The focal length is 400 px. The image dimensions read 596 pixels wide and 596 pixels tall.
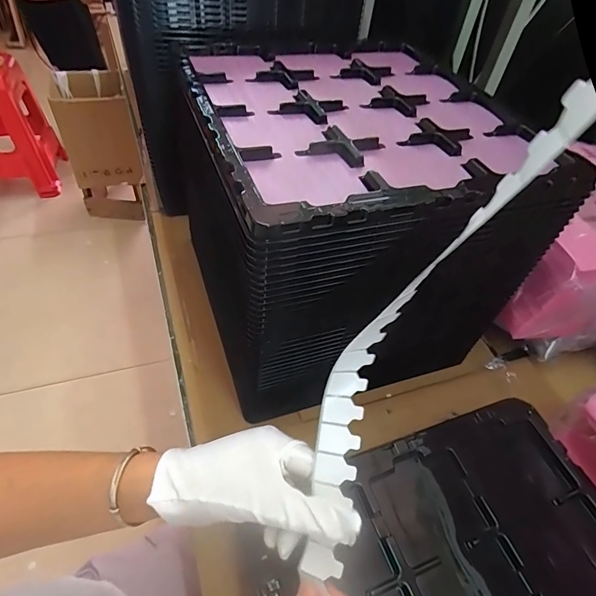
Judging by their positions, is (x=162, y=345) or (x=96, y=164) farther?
(x=162, y=345)

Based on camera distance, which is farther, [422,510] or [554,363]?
[554,363]

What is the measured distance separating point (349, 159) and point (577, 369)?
45.8 centimetres

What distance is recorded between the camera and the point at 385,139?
386 mm

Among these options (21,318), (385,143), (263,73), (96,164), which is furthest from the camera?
(21,318)

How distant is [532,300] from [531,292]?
0.011 meters

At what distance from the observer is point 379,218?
0.304m

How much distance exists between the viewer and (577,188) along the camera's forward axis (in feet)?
1.179

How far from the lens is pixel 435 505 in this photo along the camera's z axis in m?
0.383

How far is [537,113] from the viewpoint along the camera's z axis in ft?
2.660

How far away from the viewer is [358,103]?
17.36 inches

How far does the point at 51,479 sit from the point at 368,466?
0.275 meters

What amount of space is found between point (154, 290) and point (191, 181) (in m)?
0.990

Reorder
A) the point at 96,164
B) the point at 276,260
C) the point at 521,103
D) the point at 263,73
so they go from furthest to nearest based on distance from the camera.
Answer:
the point at 96,164, the point at 521,103, the point at 263,73, the point at 276,260

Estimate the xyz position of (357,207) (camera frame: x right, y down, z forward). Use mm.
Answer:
(44, -66, 294)

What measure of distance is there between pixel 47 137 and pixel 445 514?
7.310 ft

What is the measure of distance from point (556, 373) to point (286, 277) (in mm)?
465

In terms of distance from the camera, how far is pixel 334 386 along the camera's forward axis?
0.277 meters

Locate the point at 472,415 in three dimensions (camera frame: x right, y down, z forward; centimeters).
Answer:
(19.2, 13.0, 43.8)

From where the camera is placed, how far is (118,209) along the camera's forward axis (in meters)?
1.818

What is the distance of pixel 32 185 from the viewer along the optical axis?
1.781m

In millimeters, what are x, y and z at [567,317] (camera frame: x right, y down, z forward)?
(345, 25, 512)

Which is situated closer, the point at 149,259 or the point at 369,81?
the point at 369,81
